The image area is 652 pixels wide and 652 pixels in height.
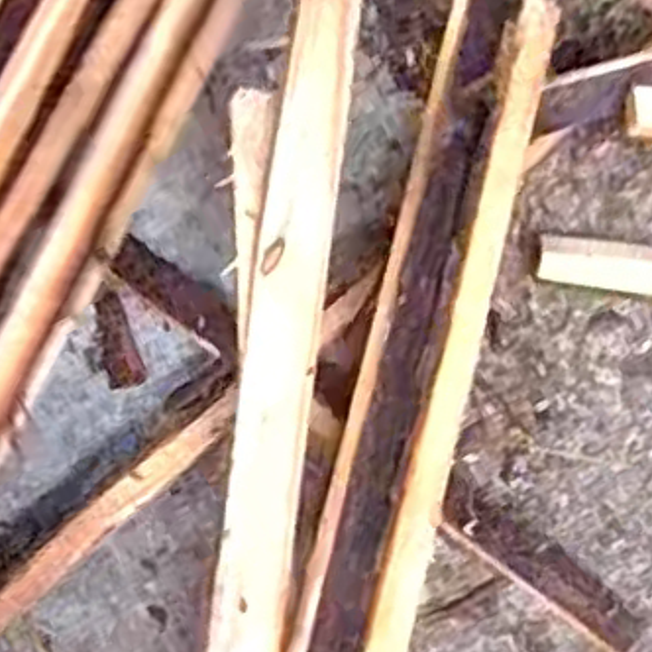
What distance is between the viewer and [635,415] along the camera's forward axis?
488 mm

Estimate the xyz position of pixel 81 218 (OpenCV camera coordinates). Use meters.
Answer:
(-0.096, -0.041, 0.438)

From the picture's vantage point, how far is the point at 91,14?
45.4 centimetres

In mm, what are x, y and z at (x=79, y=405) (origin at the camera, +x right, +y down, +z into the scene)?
(-105, 34, 463)

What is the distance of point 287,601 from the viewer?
1.257ft

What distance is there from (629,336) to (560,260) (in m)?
0.048

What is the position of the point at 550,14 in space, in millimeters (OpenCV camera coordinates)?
(89, -122, 468)

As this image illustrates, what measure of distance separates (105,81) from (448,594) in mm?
249

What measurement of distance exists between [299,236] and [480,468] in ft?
0.441

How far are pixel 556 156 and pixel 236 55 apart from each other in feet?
0.513

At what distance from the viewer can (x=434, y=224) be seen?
0.438 metres

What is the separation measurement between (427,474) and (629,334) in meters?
0.147

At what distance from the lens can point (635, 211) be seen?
525mm

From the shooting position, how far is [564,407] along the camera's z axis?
486mm

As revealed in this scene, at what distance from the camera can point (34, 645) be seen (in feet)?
1.396

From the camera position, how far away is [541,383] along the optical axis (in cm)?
49.0

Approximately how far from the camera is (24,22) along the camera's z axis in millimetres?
443
